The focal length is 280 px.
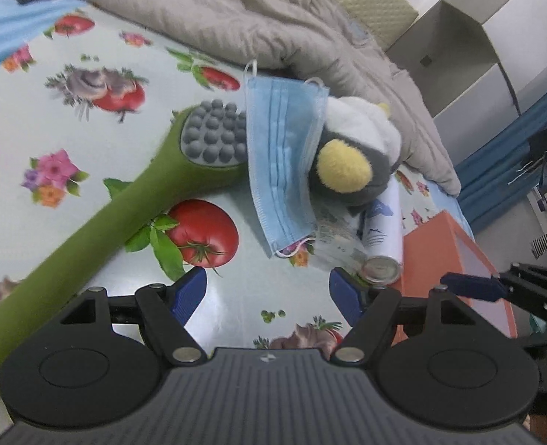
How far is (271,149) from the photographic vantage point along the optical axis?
274 millimetres

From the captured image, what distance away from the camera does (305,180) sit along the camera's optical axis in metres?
0.306

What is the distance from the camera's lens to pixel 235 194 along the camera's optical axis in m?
0.287

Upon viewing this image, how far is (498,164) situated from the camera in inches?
69.35

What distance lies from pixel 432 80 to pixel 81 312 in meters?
2.321

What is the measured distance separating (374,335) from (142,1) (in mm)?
530

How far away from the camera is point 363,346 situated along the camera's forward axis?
64 mm

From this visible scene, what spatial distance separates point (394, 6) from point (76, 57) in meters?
1.937

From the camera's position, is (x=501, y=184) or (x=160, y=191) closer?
(x=160, y=191)

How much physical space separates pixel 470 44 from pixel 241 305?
2.312 metres

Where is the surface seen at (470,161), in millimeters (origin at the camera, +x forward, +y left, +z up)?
(1978, -1781, 525)

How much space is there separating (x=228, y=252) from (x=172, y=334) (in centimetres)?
18.1

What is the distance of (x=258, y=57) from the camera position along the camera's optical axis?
1.348 feet

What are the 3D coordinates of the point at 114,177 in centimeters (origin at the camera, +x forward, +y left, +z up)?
(21.2, 14.0, 3.8)

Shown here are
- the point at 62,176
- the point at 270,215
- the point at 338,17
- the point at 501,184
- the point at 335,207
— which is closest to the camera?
the point at 62,176

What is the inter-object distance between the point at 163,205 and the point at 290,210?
0.454ft

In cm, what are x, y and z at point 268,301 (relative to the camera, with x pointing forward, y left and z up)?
(24.7, 0.4, -7.3)

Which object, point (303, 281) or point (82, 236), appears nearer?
point (82, 236)

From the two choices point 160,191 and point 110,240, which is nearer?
point 110,240

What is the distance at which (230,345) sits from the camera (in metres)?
0.204

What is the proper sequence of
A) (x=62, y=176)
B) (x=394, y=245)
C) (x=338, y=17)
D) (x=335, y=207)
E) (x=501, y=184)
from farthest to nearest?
(x=501, y=184) → (x=338, y=17) → (x=335, y=207) → (x=394, y=245) → (x=62, y=176)

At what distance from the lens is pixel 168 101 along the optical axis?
0.955ft

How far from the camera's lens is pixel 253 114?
248 millimetres
